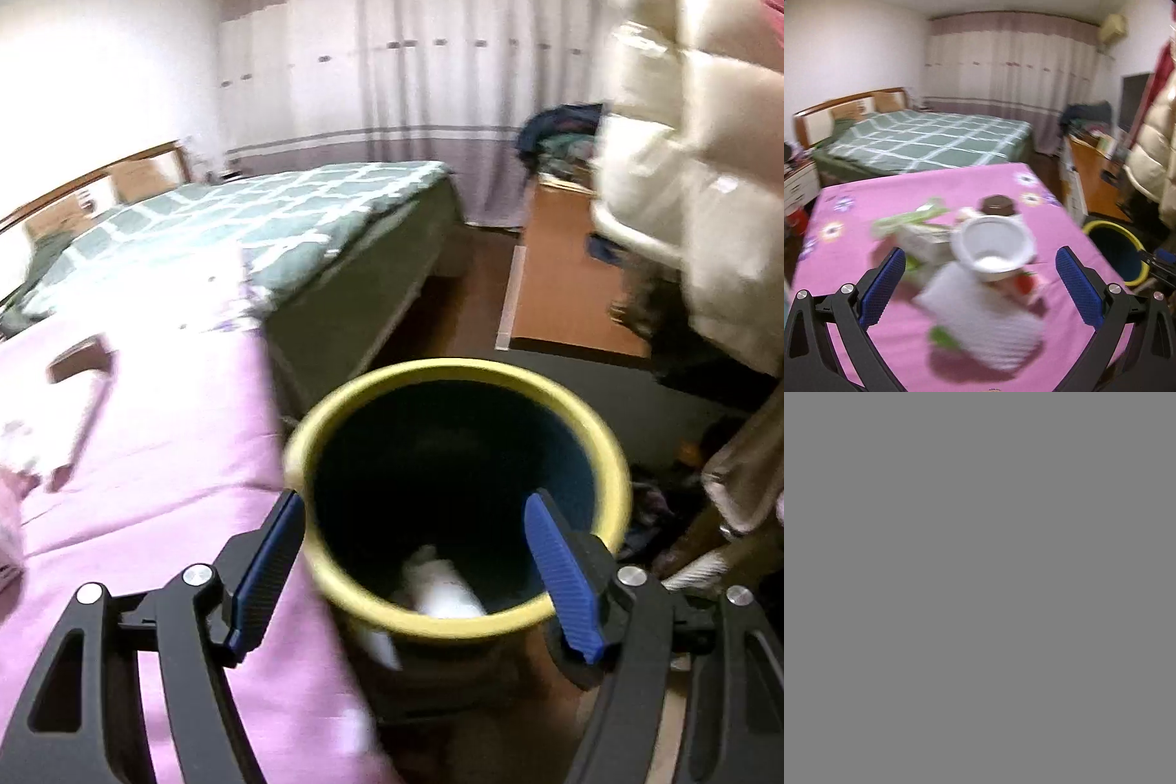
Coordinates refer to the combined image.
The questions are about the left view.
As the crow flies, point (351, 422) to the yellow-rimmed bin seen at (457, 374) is 0.3 ft.
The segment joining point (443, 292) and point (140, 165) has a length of 7.5 ft.
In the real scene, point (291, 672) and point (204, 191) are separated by 9.4 ft, point to point.
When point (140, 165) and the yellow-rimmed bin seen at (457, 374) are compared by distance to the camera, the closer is the yellow-rimmed bin seen at (457, 374).
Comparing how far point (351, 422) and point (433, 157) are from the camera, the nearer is point (351, 422).
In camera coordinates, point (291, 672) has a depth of 0.4 ft.
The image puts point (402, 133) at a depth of 8.1 ft.
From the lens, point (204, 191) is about 7.3 ft away.
